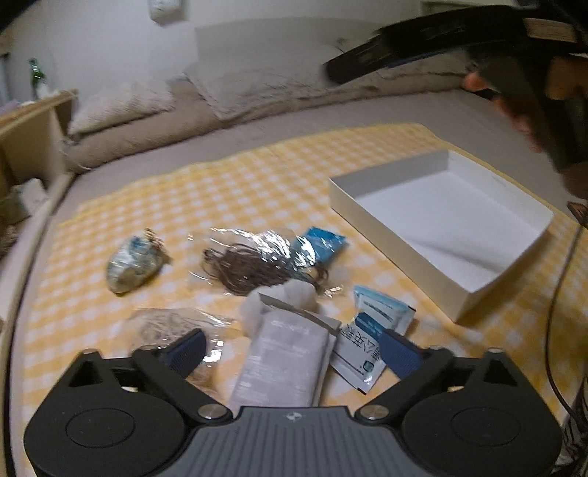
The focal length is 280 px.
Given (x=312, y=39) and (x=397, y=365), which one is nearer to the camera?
(x=397, y=365)

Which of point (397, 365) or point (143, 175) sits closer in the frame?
point (397, 365)

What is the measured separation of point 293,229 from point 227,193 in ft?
0.57

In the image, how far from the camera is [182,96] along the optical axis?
785mm

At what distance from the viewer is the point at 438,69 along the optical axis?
1010mm

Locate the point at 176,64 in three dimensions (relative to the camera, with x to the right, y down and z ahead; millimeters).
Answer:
(-512, -889, 872)

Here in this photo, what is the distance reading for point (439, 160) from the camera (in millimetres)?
487

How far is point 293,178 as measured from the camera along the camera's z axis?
1.694 feet

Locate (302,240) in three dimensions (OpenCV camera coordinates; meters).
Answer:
(0.011, -0.032, 0.338)

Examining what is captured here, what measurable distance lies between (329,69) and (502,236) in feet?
1.33

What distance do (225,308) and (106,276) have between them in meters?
0.18

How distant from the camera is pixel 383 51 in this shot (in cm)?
9.9

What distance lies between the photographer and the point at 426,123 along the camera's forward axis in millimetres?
745

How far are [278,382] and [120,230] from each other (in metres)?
0.40

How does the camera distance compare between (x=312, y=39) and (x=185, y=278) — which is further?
(x=312, y=39)

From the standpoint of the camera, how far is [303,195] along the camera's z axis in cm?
47.0

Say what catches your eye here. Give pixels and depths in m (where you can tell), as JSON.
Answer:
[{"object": "yellow checked cloth", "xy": [235, 191], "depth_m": 0.500}, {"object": "cable", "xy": [555, 293]}, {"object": "empty white box", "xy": [441, 217], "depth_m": 0.394}, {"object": "grey flat pouch", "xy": [283, 363], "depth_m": 0.214}]

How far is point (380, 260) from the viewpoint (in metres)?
0.34
